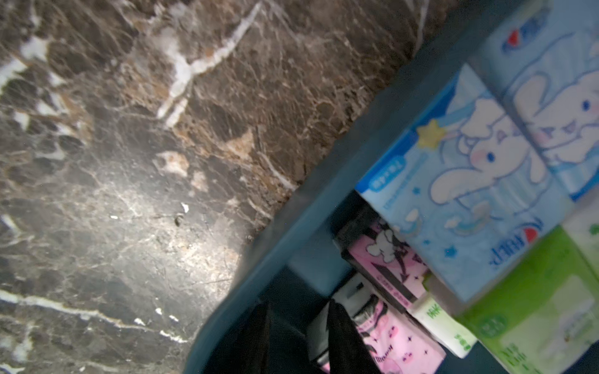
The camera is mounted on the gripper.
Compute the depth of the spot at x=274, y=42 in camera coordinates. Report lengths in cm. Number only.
10.2

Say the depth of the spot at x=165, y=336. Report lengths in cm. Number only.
13.1

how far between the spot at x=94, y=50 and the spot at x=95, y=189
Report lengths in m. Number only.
0.059

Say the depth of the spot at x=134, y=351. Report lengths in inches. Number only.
5.1

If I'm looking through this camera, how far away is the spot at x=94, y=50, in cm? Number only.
9.1

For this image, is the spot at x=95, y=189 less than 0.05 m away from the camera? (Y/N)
N

